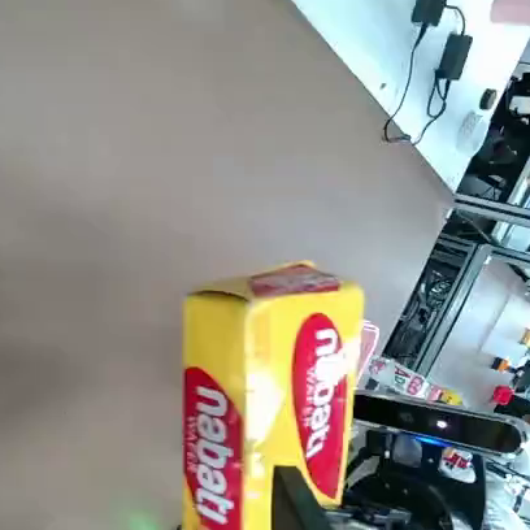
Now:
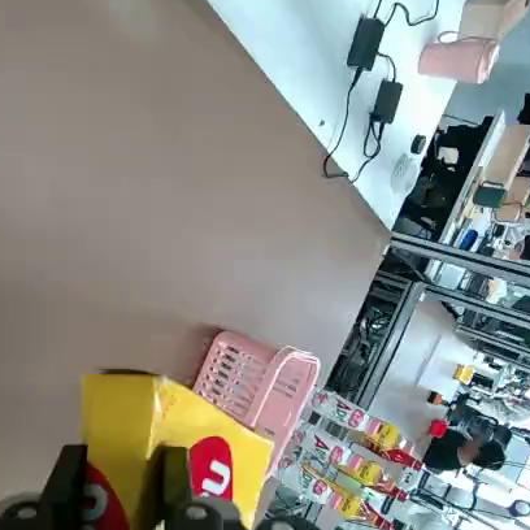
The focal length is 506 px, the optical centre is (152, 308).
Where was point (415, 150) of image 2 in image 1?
[484, 105]
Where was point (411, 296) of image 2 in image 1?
[475, 260]
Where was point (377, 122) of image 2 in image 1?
[443, 80]
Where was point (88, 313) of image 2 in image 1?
[154, 287]
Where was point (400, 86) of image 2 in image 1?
[469, 39]
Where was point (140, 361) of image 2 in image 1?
hidden
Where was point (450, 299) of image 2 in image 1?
[518, 261]
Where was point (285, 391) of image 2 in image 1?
hidden
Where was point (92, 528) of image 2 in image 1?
moved
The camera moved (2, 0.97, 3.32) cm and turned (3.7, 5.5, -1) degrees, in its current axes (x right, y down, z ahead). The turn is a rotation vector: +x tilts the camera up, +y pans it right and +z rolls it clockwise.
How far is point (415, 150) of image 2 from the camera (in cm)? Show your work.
Same point in image 1: (484, 105)
Lens distortion: small
With the camera's turn undone = (484, 105) rotated by (-3.7, -5.5, 1) degrees = (415, 157)
Parallax in y = 157 - 150 = 7 px, too small to triangulate
Depth ≈ 136.4 cm
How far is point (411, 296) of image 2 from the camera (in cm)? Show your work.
Same point in image 1: (475, 260)
Lens distortion: small
With the camera's turn undone = (475, 260) rotated by (-3.7, -5.5, 1) degrees = (410, 299)
Parallax in y = 299 - 296 = 3 px, too small to triangulate
Depth ≈ 206.3 cm
